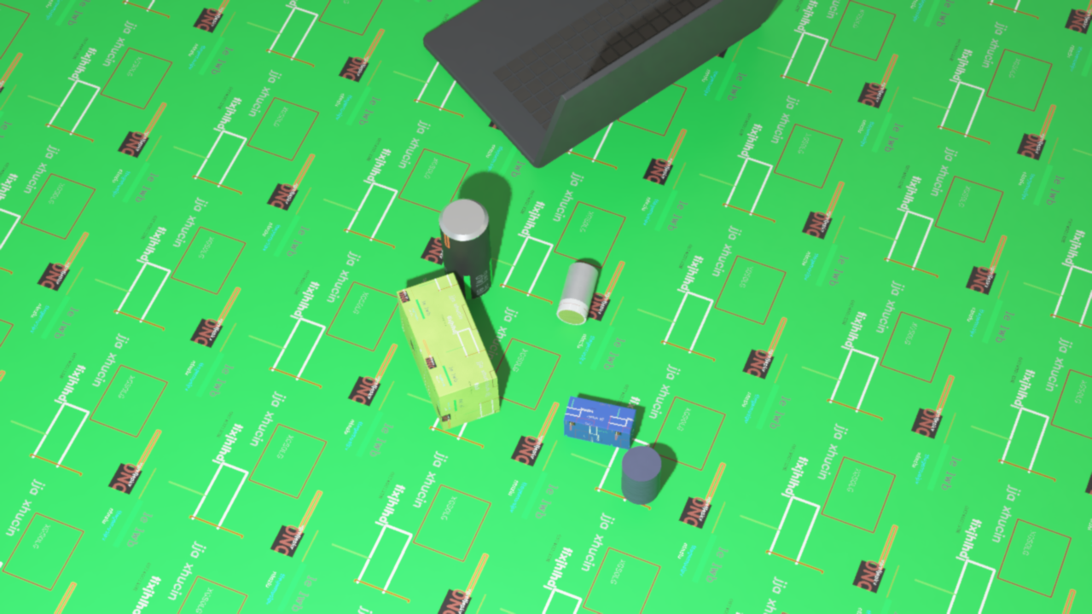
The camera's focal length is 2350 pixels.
The straight-line distance between the battery seen at (577, 293) and point (711, 15) is 0.34 meters.
The straight-line distance between the can seen at (467, 246) and the cylinder seen at (641, 475) is 0.31 meters.
The straight-line distance between the laptop seen at (572, 46) and point (560, 116) is 0.25 meters.
The straight-line distance between point (339, 30) and point (693, 2) is 0.42 meters.
